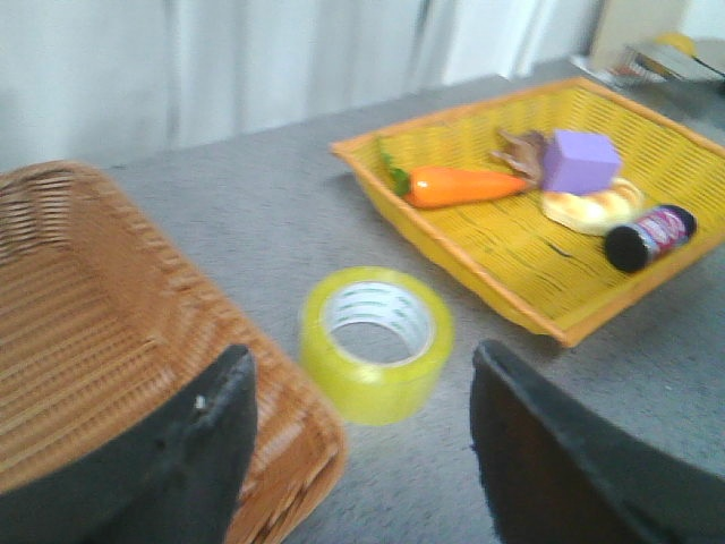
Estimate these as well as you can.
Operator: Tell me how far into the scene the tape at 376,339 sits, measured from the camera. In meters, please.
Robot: 0.455 m
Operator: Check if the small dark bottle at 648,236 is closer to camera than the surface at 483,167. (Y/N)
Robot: Y
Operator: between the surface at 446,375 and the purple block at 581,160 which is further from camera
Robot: The purple block at 581,160
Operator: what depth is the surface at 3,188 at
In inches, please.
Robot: 16.3 in
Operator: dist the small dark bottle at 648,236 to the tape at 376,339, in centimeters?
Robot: 27.6 cm
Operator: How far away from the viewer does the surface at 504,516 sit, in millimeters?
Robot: 96 mm
